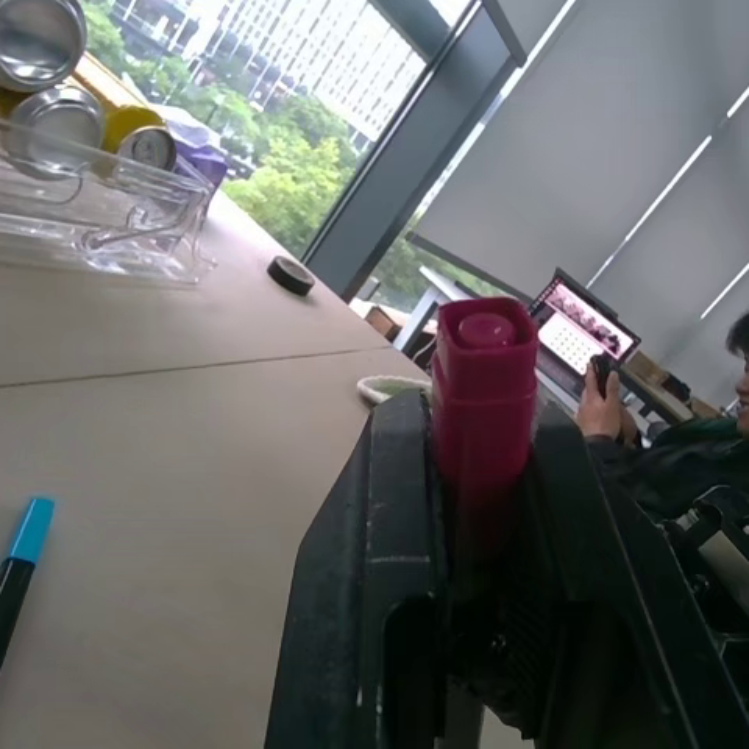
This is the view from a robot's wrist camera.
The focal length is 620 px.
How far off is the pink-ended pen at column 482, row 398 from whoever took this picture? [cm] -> Looks like 6.4 centimeters.
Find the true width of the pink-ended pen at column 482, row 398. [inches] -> Maybe 0.4 inches.
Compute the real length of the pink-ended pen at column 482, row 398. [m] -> My estimate is 0.029 meters.
